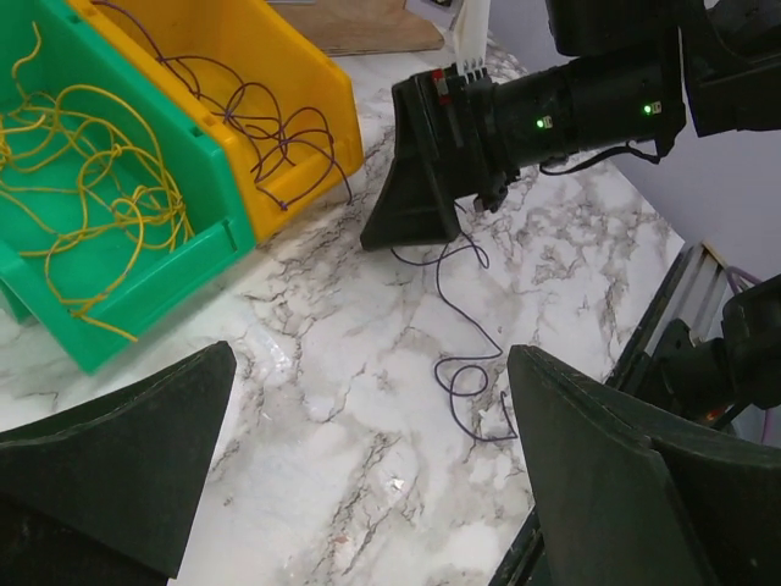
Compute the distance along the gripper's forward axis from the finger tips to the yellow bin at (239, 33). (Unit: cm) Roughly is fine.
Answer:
about 29 cm
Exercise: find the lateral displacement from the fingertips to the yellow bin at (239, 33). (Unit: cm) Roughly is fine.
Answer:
left: 11 cm
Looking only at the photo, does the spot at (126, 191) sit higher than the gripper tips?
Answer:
yes
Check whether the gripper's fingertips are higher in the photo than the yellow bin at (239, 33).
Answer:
no
